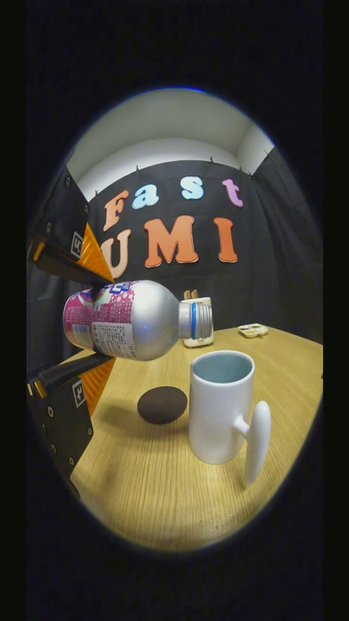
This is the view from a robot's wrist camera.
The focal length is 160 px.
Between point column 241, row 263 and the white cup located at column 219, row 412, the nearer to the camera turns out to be the white cup located at column 219, row 412.
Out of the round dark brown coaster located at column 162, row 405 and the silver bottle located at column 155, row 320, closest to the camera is the silver bottle.
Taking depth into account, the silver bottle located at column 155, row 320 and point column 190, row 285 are 83.1cm apart.
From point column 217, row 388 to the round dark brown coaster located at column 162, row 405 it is 15.7cm.
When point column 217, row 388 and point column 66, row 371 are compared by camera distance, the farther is point column 217, row 388.
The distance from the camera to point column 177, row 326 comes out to 11.4cm.
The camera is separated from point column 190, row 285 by 90.2cm.
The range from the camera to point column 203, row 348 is 49.3cm.
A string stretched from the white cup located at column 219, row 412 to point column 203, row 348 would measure 39.1cm.
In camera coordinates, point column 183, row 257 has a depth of 89.4cm.
